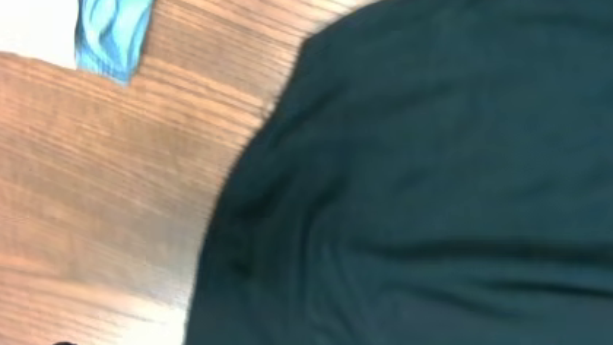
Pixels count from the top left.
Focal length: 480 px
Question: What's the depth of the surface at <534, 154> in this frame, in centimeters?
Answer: 32.8 centimeters

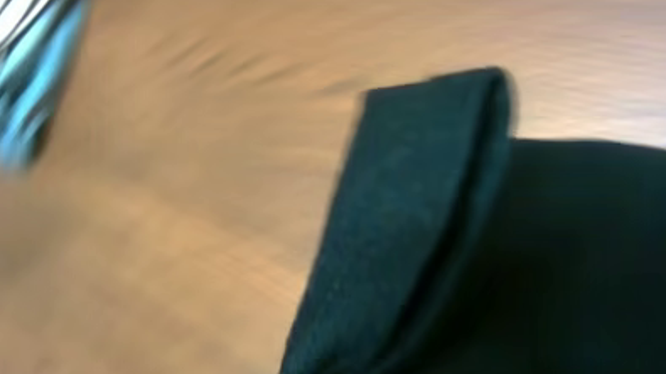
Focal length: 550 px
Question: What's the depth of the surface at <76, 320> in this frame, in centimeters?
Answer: 41.9 centimeters

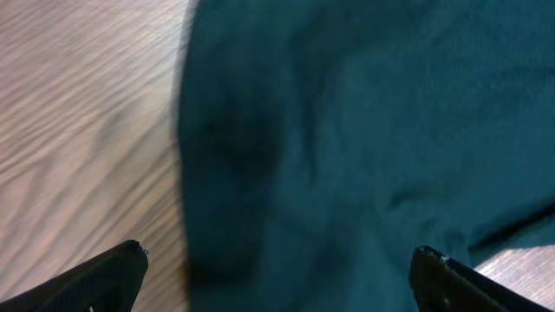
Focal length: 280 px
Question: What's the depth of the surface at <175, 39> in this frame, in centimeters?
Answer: 16.5 centimeters

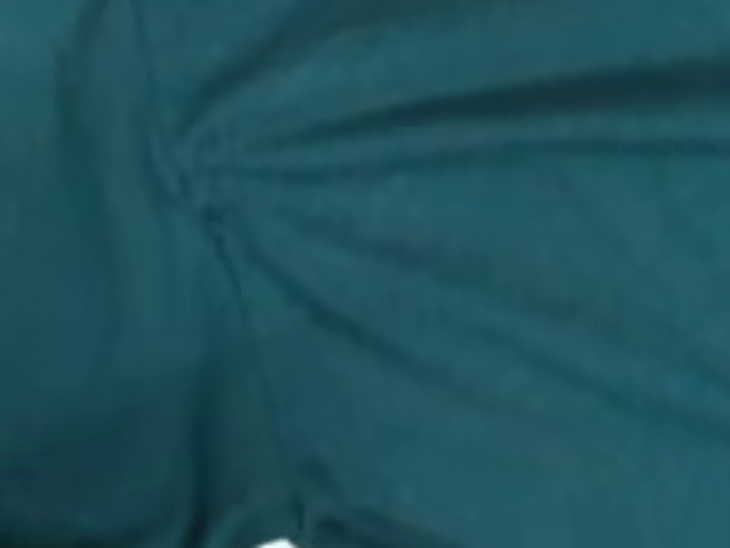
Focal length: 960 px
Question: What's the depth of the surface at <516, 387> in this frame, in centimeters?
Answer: 29.9 centimeters

